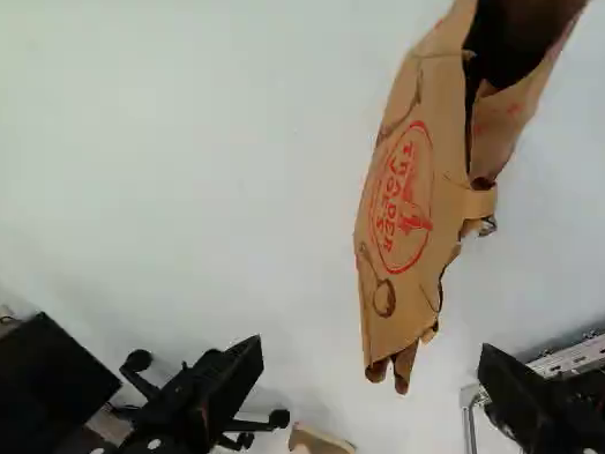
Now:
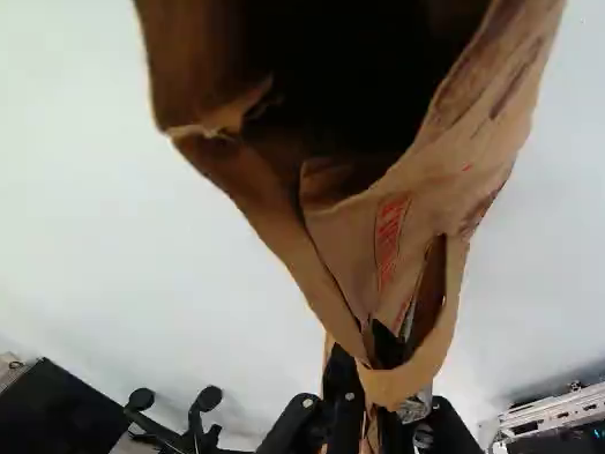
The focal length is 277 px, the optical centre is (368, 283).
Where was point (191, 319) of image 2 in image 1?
[211, 275]
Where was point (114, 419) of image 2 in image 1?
[100, 385]
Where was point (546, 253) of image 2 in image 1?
[528, 230]
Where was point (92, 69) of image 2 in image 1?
[187, 40]
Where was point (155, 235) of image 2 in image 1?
[201, 189]
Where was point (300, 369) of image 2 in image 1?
[305, 333]
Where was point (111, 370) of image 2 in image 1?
[110, 329]
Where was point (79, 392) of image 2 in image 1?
[69, 352]
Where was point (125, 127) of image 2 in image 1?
[202, 91]
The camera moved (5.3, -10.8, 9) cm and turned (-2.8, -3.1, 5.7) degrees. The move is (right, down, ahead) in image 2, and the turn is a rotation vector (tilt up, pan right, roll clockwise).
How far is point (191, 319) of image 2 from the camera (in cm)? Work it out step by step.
Match in image 1: (211, 275)
Lens distortion: small
Corrected for the turn = (211, 275) rotated by (2.8, 3.1, -5.7) degrees = (229, 276)
Shift in y = 276 - 319 = -43 px
Pixels from centre = 276 - 283 = -7 px
Depth = (focal length × move down - pixels from centre × move ahead) / shift = (277 × (-10.8) - (-7) × 9) / (-43) = (-2991.6 - (-63)) / (-43) = -2928.6 / (-43) = 68.1 cm
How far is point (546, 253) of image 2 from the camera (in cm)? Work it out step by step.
Match in image 1: (528, 230)
Lens distortion: small
Corrected for the turn = (528, 230) rotated by (2.8, 3.1, -5.7) degrees = (544, 197)
Shift in y = 197 - 253 = -56 px
Pixels from centre = 197 - 283 = -86 px
Depth = (focal length × move down - pixels from centre × move ahead) / shift = (277 × (-10.8) - (-86) × 9) / (-56) = (-2991.6 - (-774)) / (-56) = -2217.6 / (-56) = 39.6 cm
